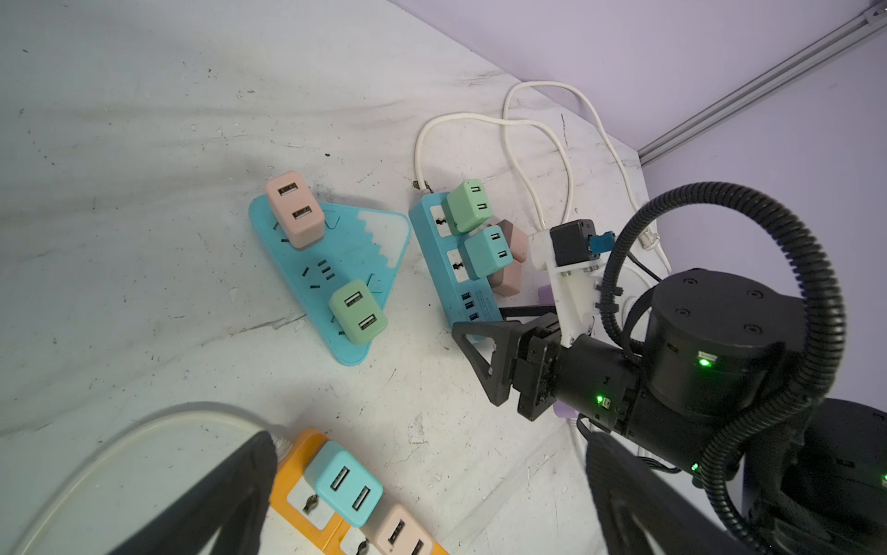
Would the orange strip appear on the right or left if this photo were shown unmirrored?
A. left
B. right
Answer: A. left
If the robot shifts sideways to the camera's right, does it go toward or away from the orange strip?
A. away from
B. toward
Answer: A. away from
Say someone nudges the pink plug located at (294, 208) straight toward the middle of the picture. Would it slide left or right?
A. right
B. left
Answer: A. right
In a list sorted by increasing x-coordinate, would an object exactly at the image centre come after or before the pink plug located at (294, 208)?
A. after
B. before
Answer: A. after
